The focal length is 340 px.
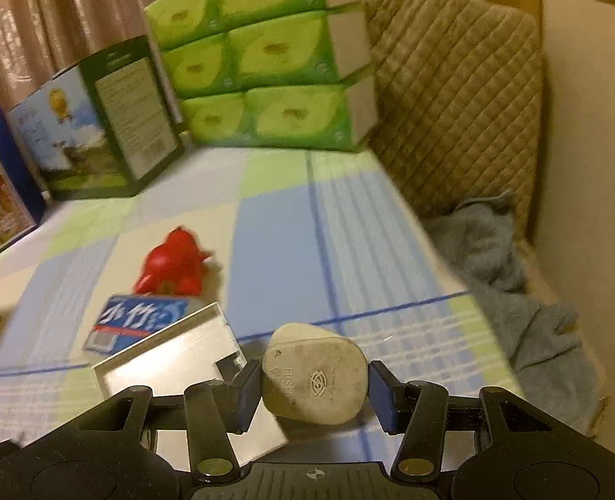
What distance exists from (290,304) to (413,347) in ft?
0.285

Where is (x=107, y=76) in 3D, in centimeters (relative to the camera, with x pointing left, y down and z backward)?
(24.2, -21.8, -32.9)

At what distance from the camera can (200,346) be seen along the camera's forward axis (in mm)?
177

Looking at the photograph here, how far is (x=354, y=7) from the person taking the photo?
30.8cm

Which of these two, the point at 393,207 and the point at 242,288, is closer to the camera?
the point at 242,288

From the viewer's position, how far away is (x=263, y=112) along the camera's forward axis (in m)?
0.392

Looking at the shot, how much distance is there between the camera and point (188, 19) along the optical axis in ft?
1.106

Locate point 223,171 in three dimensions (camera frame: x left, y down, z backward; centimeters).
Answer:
(10.2, -9.7, -40.5)

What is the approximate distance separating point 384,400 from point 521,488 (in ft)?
0.199

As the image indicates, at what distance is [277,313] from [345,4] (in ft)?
1.037

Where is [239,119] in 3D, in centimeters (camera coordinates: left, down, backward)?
(8.7, -17.0, -41.5)

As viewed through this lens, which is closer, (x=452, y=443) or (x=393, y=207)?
(x=452, y=443)

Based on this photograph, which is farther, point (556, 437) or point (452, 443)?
point (452, 443)

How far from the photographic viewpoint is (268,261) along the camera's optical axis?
0.266 meters

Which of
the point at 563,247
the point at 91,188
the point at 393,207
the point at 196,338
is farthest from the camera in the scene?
the point at 563,247

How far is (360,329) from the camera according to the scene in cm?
20.5

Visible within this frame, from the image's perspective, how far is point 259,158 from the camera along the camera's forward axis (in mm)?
413

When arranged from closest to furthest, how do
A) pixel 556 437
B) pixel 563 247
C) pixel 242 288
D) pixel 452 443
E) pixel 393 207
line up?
pixel 556 437 → pixel 452 443 → pixel 242 288 → pixel 393 207 → pixel 563 247

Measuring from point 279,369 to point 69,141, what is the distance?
450 millimetres

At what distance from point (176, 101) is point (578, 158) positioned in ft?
2.359

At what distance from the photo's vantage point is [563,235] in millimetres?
600

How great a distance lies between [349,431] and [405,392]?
80 millimetres

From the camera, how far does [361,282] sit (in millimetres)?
233
